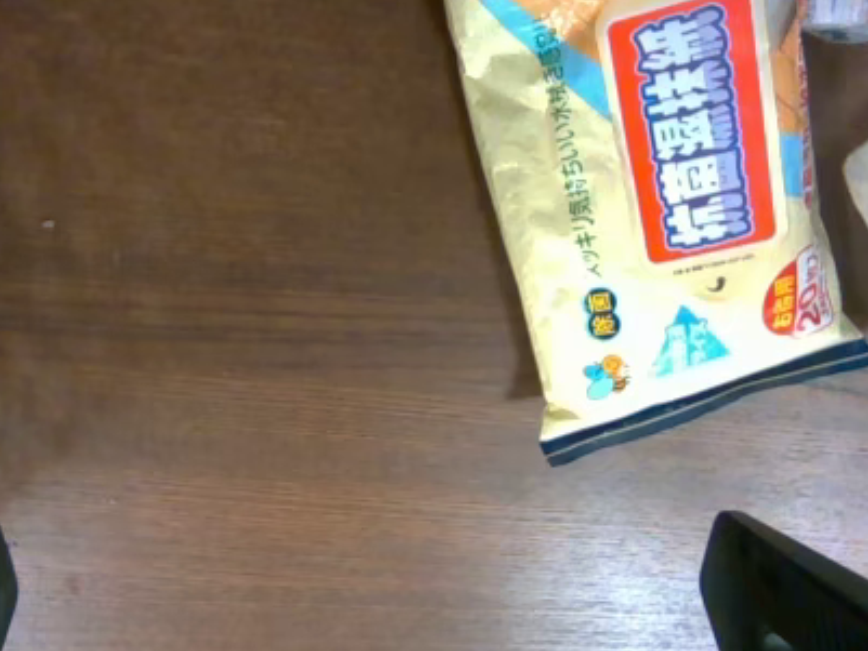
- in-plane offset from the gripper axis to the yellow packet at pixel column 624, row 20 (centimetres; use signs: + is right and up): (8.8, 5.5)
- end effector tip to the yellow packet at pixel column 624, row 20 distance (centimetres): 20.8
